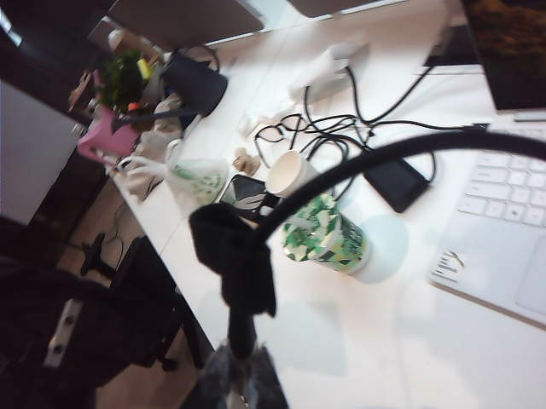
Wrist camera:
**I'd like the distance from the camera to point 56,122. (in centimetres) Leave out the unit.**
362.2

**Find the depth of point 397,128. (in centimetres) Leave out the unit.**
56.9

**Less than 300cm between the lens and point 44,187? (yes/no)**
no

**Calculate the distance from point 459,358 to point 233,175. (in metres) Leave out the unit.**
0.637

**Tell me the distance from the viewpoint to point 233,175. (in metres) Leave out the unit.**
0.905

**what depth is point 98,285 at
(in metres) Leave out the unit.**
1.505

